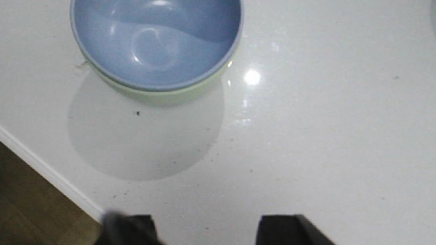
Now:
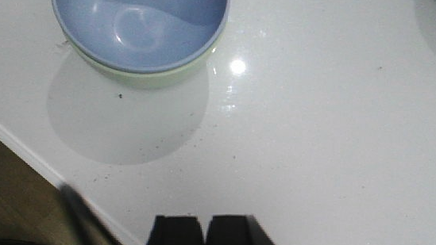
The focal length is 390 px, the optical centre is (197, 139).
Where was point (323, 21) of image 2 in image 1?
[337, 33]
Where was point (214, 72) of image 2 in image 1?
[229, 87]
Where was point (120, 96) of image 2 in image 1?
[137, 113]
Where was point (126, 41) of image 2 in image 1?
[143, 60]
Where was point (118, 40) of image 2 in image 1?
[135, 59]
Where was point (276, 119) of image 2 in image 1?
[293, 132]
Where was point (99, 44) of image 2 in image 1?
[117, 64]
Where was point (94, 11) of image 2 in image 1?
[112, 32]
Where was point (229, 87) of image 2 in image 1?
[245, 101]
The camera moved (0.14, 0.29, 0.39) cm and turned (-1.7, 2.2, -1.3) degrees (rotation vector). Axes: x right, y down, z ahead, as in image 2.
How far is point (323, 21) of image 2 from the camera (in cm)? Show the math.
Same point in image 1: (337, 33)
Lens distortion: small
Without the rotation = (337, 33) rotated by (1.7, -2.2, 1.3) degrees = (324, 25)
Disparity in y = 25 − 21 = 4 px, too small to triangulate
Depth by eye ≈ 39.1 cm
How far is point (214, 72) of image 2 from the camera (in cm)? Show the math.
Same point in image 1: (229, 87)
Lens distortion: small
Without the rotation = (229, 87) rotated by (1.7, -2.2, 1.3) degrees = (215, 76)
Disparity in y = 76 − 72 = 4 px, too small to triangulate
Depth by eye ≈ 36.2 cm
